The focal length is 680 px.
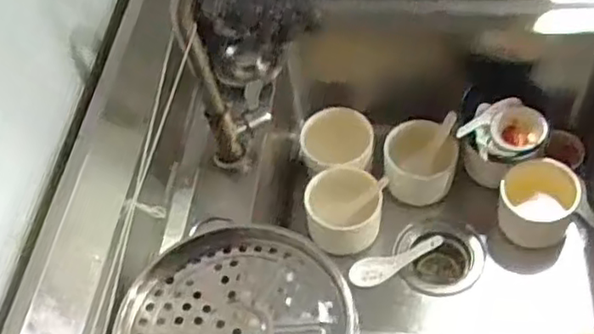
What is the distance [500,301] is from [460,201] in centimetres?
15.8

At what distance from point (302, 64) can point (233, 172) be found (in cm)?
22.6

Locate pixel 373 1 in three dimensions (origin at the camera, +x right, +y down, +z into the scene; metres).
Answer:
(0.094, -0.203, 0.831)

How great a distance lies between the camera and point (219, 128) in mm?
682

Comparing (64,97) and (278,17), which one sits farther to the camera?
(278,17)

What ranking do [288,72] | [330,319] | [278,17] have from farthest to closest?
[288,72] → [278,17] → [330,319]

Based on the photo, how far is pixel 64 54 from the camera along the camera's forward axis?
589 millimetres

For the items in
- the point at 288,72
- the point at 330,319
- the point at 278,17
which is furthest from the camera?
the point at 288,72

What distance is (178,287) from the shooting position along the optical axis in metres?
0.584

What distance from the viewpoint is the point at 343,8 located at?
2.770ft

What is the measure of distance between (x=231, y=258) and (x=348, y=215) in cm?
29.2

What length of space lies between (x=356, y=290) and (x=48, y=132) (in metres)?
0.390

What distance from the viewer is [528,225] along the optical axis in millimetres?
805

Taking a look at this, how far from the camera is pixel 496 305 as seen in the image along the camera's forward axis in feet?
2.577

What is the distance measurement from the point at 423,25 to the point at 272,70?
0.192 metres

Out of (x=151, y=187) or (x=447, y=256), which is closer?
(x=151, y=187)

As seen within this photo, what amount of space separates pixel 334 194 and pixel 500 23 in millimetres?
297

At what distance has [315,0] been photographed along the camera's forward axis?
0.821 meters

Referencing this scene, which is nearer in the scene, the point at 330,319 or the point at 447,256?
the point at 330,319

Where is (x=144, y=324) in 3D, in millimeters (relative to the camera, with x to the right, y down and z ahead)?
(-124, 129, 563)

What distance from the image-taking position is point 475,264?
0.818 m

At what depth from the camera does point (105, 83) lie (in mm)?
614

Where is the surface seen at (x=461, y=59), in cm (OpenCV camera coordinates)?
(21.7, -14.2, 87.8)
